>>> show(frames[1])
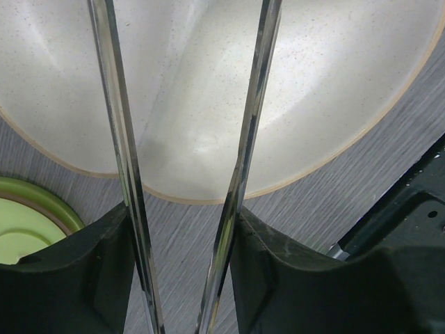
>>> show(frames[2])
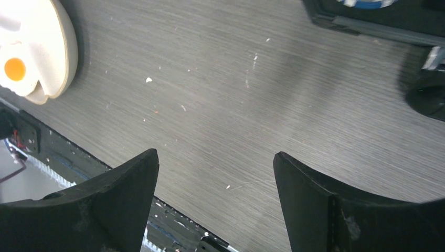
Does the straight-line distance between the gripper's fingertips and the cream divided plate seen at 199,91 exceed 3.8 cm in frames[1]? Yes.
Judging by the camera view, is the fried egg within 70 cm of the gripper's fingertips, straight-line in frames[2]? Yes.
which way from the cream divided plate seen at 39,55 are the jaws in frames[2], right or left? Right.
